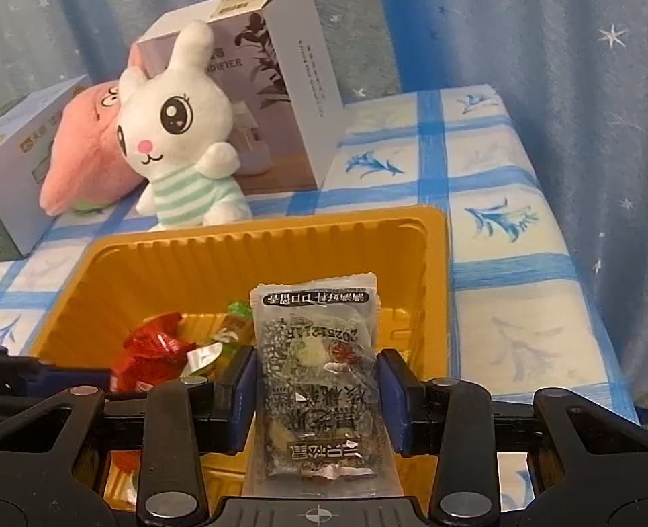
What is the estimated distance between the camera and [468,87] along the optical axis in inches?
22.51

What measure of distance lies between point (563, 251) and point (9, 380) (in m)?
0.355

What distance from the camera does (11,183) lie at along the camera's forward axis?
512 mm

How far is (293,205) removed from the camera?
47.0cm

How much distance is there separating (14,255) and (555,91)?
676 millimetres

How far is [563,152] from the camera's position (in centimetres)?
56.9

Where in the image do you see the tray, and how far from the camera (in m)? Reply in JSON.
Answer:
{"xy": [251, 245], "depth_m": 0.336}

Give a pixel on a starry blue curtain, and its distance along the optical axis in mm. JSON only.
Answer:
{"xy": [587, 42], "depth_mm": 468}

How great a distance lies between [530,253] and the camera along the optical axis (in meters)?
0.348

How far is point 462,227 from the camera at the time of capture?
0.386 meters

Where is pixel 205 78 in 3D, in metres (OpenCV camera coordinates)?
(-0.096, -0.149, 0.383)

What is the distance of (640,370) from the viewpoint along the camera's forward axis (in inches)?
29.34

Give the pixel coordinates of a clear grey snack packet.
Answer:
(315,379)

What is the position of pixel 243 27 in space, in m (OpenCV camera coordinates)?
(-0.066, -0.194, 0.380)

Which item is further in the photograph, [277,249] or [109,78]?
[109,78]

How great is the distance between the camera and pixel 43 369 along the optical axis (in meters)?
0.196

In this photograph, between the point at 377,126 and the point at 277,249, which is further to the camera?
the point at 377,126

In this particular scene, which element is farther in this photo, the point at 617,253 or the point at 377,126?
the point at 617,253

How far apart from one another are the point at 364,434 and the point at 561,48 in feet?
1.692

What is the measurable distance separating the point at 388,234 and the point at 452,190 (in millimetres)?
143
